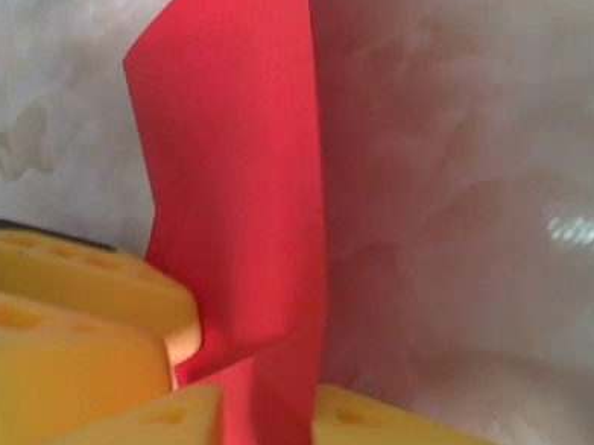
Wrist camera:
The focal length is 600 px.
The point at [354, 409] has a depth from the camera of 3.3 inches.
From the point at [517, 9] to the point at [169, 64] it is 3.5 inches.
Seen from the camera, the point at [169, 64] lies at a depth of 6.1 inches.
